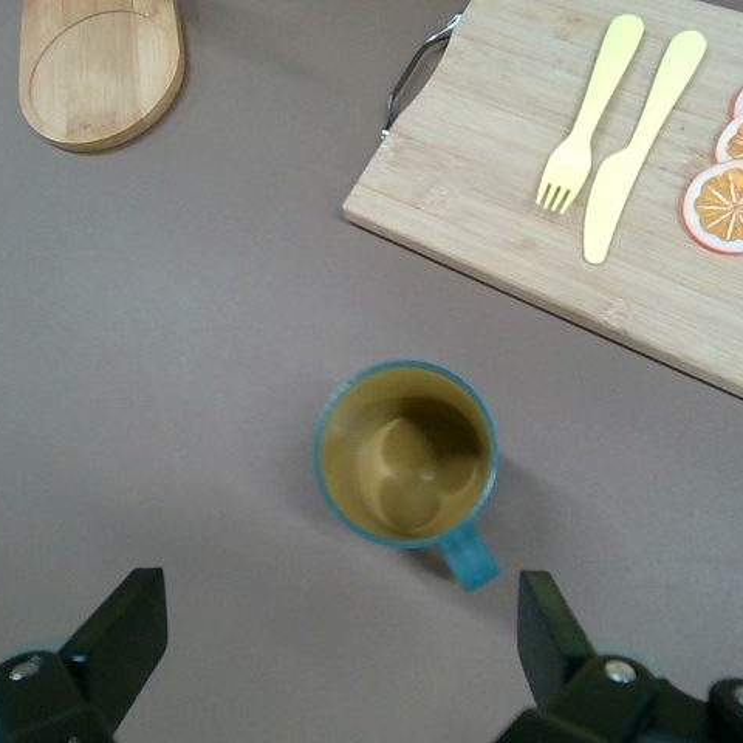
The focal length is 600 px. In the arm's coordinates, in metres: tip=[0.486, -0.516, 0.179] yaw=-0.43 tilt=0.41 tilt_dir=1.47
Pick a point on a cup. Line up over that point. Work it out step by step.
Cup: at (403, 441)
Where the gripper would land: (409, 583)
Error right in the picture ≈ 0.000 m
Error up in the picture ≈ 0.080 m
Picture right, in the arm's axes = (cos(yaw), sin(yaw)) = (cos(-0.43), sin(-0.43)) = (0.909, -0.417)
Picture up, in the arm's axes = (-sin(yaw), cos(yaw)) = (0.417, 0.909)
Move = error right × picture right + error up × picture up = 0.000 × (0.909, -0.417) + 0.080 × (0.417, 0.909) = (0.033, 0.073) m
Target = tip + move = (0.486, -0.516) + (0.033, 0.073) = (0.519, -0.443) m
Distance to move = √(0.033² + 0.073²) = 0.080 m
Lined up before the move (within 0.02 m)? 0.080 ≥ 0.02, so no
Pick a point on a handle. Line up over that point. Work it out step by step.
Handle: at (686, 50)
Where the gripper would land: (409, 583)
Error right in the picture ≈ 0.192 m
Error up in the picture ≈ 0.322 m
Picture right, in the arm's axes = (cos(yaw), sin(yaw)) = (cos(-0.43), sin(-0.43)) = (0.909, -0.417)
Picture up, in the arm's axes = (-sin(yaw), cos(yaw)) = (0.417, 0.909)
Move = error right × picture right + error up × picture up = 0.192 × (0.909, -0.417) + 0.322 × (0.417, 0.909) = (0.309, 0.213) m
Target = tip + move = (0.486, -0.516) + (0.309, 0.213) = (0.795, -0.303) m
Distance to move = √(0.309² + 0.213²) = 0.375 m
Lined up before the move (within 0.02 m)? 0.375 ≥ 0.02, so no
